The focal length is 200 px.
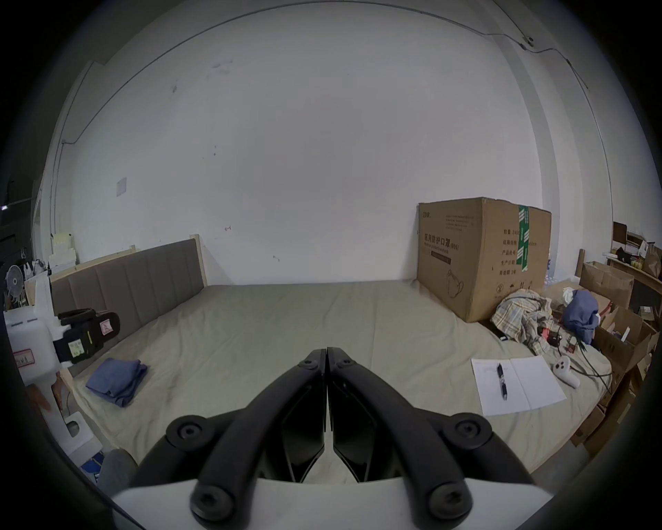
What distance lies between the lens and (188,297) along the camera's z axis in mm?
1036

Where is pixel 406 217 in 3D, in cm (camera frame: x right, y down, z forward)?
(47.2, -30.0, 114.4)

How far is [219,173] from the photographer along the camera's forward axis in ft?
3.61

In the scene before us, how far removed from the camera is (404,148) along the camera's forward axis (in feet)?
3.36

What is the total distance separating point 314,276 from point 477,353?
38.90 inches

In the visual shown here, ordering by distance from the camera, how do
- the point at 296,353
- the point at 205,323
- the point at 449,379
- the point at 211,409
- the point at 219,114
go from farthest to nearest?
the point at 219,114, the point at 205,323, the point at 296,353, the point at 449,379, the point at 211,409

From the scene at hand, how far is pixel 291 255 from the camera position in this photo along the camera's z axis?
1223 mm

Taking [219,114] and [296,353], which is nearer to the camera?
[296,353]

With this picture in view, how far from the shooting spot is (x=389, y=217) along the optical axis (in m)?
1.15

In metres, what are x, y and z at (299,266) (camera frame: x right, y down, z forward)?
(-0.203, 0.006, 1.239)

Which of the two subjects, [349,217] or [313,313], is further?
[349,217]

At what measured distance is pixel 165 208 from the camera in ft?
3.81

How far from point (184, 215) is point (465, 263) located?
1758 millimetres

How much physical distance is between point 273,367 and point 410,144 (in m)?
1.34

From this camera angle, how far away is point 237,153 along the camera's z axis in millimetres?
1066

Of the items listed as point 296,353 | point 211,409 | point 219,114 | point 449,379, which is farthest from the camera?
point 219,114

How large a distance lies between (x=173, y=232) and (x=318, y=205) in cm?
116.1

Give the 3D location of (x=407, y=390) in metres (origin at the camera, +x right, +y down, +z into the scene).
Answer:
(0.187, 0.305, 0.396)

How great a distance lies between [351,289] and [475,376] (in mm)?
783

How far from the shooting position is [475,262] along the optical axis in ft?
2.01

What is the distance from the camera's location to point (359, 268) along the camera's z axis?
4.036 ft

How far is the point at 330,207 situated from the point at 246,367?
0.95 meters
